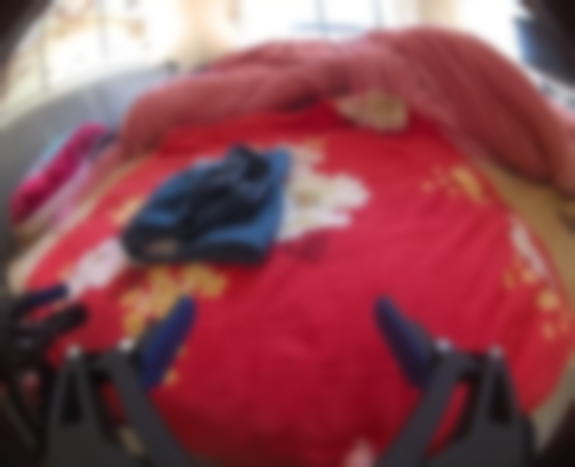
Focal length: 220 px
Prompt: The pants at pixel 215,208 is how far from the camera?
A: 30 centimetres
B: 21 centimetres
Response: B: 21 centimetres

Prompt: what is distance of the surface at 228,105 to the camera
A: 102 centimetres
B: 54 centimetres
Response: B: 54 centimetres

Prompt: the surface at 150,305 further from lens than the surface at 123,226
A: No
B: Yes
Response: A: No

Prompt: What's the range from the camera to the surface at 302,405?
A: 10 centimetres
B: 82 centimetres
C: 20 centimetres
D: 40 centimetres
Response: A: 10 centimetres

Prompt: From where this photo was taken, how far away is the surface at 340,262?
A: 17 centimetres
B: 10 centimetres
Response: A: 17 centimetres

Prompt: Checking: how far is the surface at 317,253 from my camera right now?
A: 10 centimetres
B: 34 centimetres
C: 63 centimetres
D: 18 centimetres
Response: D: 18 centimetres

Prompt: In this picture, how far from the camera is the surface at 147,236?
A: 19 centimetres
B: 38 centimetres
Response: A: 19 centimetres

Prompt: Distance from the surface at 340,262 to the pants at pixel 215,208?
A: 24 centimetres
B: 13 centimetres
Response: B: 13 centimetres

